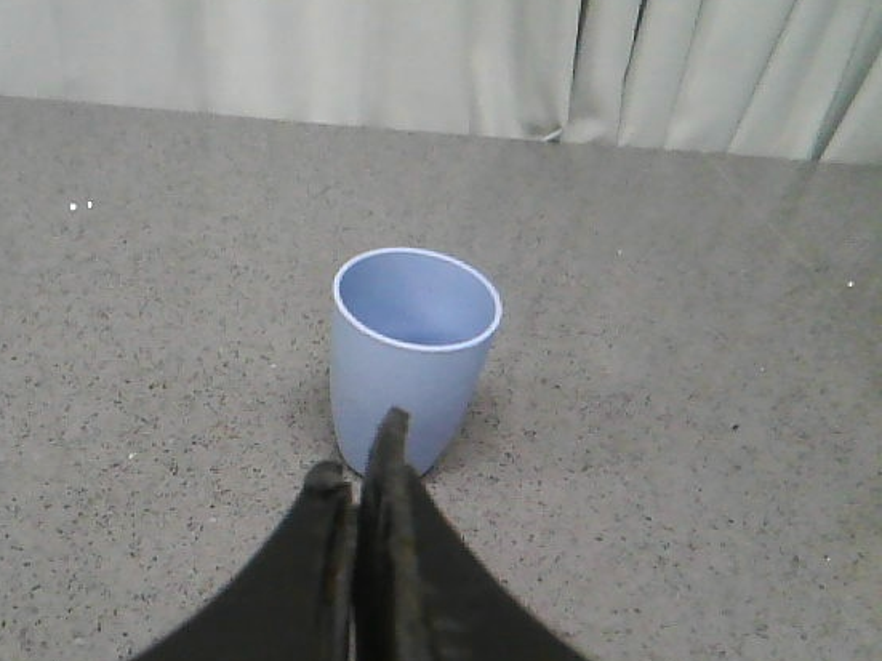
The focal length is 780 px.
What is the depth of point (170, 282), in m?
0.518
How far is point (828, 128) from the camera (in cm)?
80.6
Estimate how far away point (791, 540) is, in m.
0.413
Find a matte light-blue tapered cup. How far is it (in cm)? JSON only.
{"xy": [418, 316], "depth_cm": 41.1}
